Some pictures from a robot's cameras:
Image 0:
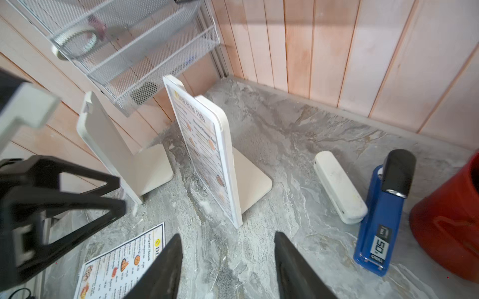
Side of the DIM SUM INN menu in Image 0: left.
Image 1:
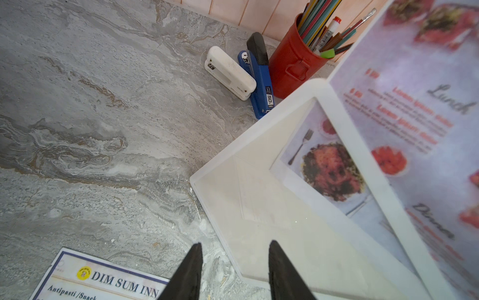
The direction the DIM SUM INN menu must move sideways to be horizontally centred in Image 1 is left.
